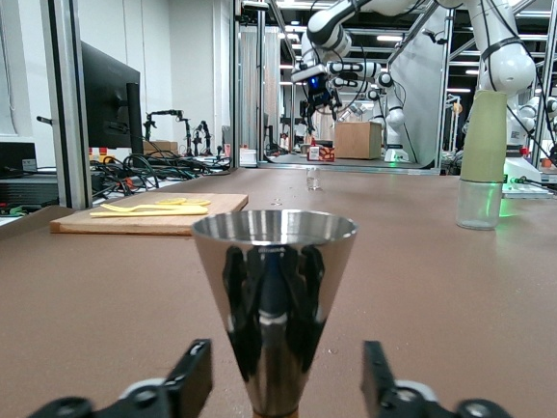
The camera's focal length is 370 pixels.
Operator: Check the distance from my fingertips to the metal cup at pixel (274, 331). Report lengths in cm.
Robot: ~6.1 centimeters
